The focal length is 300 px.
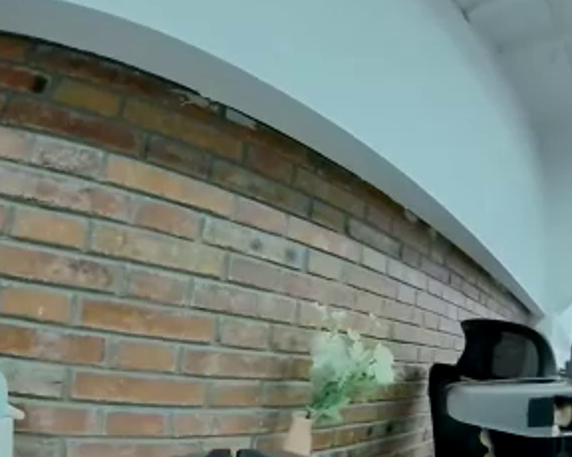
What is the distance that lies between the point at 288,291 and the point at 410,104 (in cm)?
56.0

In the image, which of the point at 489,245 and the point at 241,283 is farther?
the point at 489,245

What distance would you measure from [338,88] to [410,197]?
0.353 metres

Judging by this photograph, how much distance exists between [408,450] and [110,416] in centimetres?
96.6

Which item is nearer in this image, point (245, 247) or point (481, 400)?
point (481, 400)

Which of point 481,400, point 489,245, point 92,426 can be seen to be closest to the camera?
point 481,400

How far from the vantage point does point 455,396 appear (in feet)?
0.559

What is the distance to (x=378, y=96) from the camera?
0.670m

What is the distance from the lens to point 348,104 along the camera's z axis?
595mm

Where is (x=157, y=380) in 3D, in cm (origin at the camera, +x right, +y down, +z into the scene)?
(-20.5, 24.2, 41.1)

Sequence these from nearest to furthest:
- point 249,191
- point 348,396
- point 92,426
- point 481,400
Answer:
point 481,400 < point 92,426 < point 348,396 < point 249,191

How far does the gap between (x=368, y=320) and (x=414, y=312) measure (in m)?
0.238

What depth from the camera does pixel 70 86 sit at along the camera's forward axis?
41.7cm

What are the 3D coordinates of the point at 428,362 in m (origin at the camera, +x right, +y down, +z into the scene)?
(0.501, 0.430, 0.933)

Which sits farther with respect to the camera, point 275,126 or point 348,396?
point 275,126

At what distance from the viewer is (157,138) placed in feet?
1.628

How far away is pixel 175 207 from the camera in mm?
493

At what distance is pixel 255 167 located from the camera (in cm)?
61.1

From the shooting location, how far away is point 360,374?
474mm

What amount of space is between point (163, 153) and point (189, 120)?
3.49 inches

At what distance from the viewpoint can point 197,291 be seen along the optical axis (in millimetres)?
488

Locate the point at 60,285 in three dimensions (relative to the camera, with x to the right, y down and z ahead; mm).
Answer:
(-325, 68, 354)

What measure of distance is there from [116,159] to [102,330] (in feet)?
0.906
